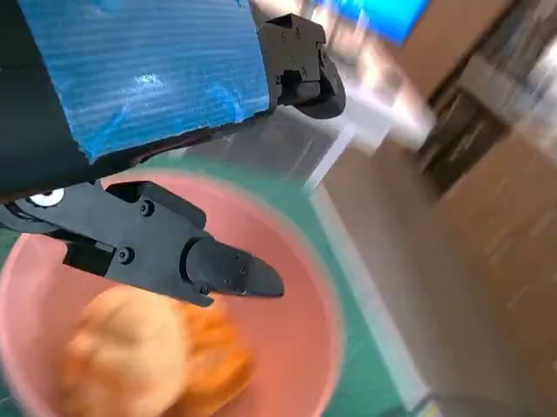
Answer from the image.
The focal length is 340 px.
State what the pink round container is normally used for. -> It is normally used for holding food or other small items.
From where this photo was taken, how far away is the bowl at (296, 261), in centimeters? Leave out the unit. -> 27.6
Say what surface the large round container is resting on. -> It is resting on a green surface.
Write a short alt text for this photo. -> Black robot gripper with blue tape above a pink bowl
What is the direct line distance between the bowl at (296, 261) and the spot at pixel (403, 400), in centimeters? Leave out the unit. -> 24.2
Of the two, the spot at pixel (403, 400) and the spot at pixel (57, 270), which one is farther back? -> spot at pixel (403, 400)
Find the distance between the spot at pixel (43, 262) and the camera. Use centimeters. Leave out the unit. -> 17.9
